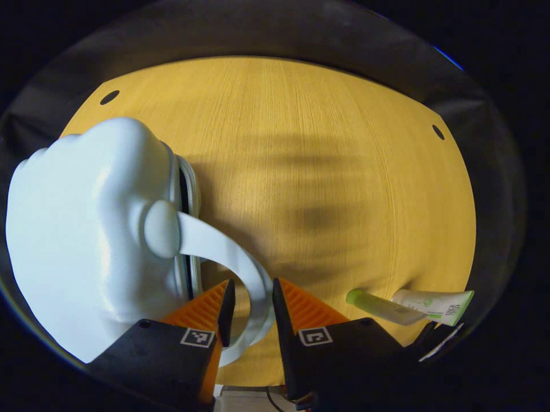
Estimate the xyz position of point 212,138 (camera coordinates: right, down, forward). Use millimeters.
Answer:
(-73, -93, 198)

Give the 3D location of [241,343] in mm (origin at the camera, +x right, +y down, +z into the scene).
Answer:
(-22, 127, 108)

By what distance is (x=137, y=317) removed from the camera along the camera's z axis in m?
0.06

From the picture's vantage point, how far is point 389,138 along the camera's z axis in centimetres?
23.4

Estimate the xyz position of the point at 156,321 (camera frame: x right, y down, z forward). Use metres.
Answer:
(-0.052, 0.061, 0.055)

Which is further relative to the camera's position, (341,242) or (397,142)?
(397,142)

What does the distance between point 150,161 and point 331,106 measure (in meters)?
0.26

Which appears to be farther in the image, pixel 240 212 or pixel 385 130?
pixel 385 130

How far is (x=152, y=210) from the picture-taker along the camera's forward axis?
7.6 cm

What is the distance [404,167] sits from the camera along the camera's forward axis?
0.23 m

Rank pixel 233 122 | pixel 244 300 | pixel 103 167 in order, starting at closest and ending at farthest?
pixel 103 167 < pixel 244 300 < pixel 233 122

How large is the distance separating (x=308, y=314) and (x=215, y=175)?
173 millimetres

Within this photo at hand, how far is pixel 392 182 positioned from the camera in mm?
217

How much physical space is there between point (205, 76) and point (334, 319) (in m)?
0.38

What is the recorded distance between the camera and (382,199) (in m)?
0.21

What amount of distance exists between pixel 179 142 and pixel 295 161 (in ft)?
0.48

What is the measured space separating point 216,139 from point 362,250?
0.751 feet

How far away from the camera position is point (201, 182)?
0.19m

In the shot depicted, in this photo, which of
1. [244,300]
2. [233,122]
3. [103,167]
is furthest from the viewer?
[233,122]

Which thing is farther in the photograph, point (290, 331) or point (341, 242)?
point (341, 242)

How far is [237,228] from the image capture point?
0.18m

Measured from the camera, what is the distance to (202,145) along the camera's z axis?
7.67 inches

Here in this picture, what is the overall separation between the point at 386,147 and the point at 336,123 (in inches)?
3.45
